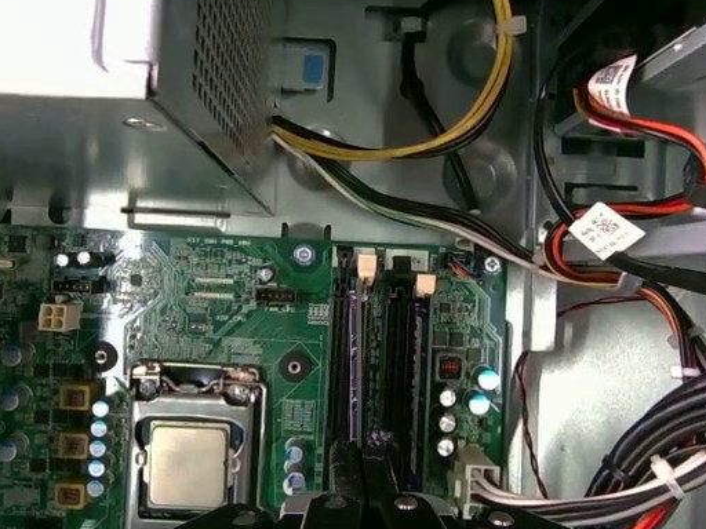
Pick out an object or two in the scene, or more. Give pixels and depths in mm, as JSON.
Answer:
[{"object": "processor socket", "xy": [193, 462], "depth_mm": 203}]

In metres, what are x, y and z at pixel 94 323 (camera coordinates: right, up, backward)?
(-0.101, -0.023, -0.208)

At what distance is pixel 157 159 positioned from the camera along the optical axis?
0.368 feet

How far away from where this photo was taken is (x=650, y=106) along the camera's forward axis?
179 mm

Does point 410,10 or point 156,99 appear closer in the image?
point 156,99

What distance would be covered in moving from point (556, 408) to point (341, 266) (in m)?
0.107

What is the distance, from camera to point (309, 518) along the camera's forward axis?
0.317ft

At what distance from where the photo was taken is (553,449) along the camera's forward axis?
0.749ft

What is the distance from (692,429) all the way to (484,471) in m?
0.066

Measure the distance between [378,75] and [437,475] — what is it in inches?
6.28

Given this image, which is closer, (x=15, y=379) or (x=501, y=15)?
(x=501, y=15)

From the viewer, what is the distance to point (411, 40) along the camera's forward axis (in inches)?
8.87

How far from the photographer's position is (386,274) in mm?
209

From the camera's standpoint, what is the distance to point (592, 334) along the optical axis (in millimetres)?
231

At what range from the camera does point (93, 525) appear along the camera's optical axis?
206mm

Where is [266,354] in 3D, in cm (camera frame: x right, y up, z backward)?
(-3.4, -3.5, -21.1)

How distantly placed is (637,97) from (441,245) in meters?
0.083

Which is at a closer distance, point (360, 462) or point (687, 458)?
point (360, 462)
